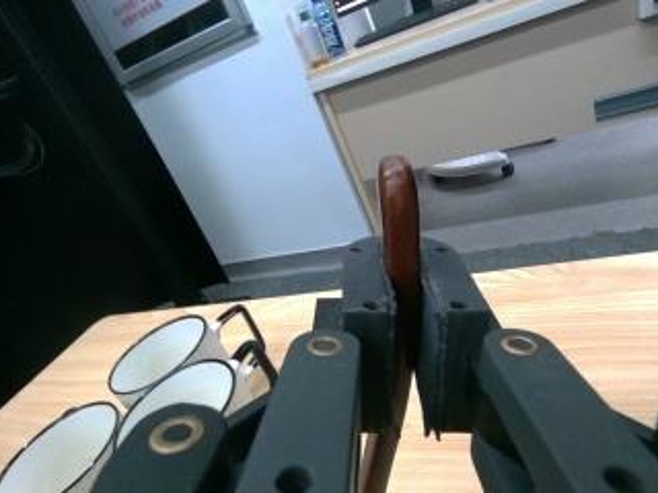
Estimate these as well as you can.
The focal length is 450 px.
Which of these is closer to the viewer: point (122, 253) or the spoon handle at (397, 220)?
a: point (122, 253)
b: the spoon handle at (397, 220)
b
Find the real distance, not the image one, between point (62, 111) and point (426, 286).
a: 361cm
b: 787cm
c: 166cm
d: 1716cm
c
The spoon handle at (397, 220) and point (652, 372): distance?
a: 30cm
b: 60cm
a
